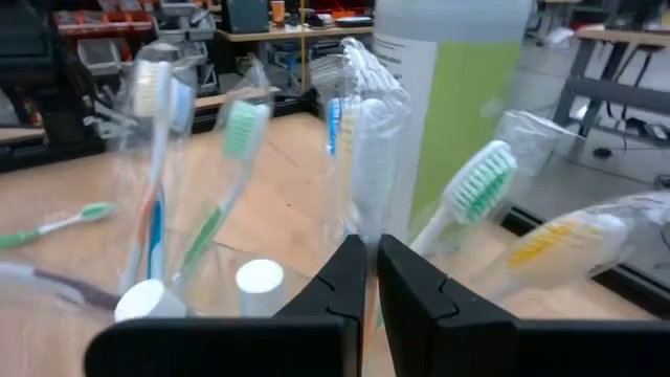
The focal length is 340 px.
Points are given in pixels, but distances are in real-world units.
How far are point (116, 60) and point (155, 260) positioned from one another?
1.929 metres

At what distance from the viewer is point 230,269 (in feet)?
0.949

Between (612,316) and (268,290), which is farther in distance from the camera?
(612,316)

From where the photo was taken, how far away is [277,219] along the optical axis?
349mm

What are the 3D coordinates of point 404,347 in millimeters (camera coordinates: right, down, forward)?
(15, 35, 75)

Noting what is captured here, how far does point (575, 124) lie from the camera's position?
257.3cm

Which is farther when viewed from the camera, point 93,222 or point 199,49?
point 199,49

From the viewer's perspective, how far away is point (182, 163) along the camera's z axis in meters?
0.443

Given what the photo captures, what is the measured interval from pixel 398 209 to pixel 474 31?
141 mm

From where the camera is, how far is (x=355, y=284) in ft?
0.235

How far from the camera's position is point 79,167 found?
43.3 cm

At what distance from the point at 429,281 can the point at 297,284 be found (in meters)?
0.214

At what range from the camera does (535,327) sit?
0.035 meters

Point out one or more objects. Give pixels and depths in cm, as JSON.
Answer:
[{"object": "wrapper", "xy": [364, 226], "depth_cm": 10.9}]

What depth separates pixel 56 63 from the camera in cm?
40.0

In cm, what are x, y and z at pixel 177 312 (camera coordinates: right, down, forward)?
(-7.3, 5.6, 15.5)

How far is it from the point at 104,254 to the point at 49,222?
0.297 feet

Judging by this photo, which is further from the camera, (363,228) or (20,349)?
(20,349)
